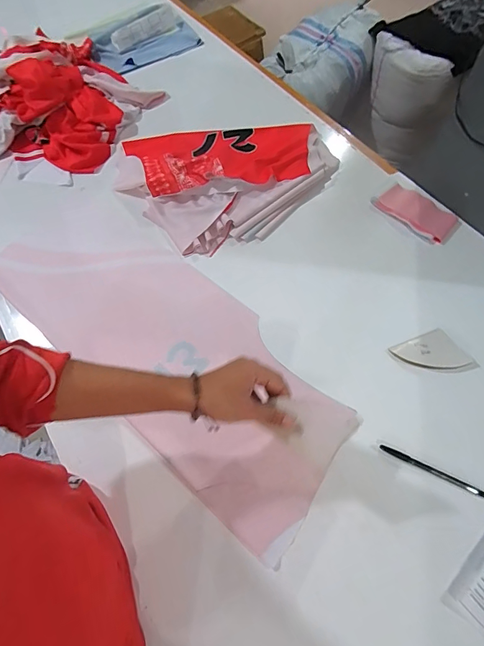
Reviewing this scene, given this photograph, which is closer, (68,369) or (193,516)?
(68,369)

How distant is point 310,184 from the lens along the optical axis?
2.369 feet

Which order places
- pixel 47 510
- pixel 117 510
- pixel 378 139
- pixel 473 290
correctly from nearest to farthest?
pixel 47 510 → pixel 117 510 → pixel 473 290 → pixel 378 139

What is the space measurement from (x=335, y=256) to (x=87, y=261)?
0.467 meters

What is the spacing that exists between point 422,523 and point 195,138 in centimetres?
80.1

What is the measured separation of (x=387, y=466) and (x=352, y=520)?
8.7cm

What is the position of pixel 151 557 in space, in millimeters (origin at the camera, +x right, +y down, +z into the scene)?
(-120, 309, 504)

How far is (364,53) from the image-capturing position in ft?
3.833

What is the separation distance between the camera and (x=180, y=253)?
0.688 meters

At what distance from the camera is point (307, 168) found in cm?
73.3

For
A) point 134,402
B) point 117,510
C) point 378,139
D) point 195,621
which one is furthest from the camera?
point 378,139

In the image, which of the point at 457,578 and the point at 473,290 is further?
the point at 473,290

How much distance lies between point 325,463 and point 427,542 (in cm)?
15.2

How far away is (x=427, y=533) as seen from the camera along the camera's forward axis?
1.641ft

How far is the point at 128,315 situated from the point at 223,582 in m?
0.436

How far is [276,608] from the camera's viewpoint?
47.5 centimetres

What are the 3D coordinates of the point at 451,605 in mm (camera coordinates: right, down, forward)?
(249, 335, 470)

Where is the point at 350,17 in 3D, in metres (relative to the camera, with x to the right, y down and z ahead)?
(0.342, -0.971, 1.171)

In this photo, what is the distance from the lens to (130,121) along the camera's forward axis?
831mm

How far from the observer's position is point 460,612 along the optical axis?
1.533 feet

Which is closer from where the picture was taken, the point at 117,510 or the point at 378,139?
the point at 117,510

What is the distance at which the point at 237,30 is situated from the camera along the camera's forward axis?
4.539ft

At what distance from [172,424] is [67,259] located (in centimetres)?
39.6
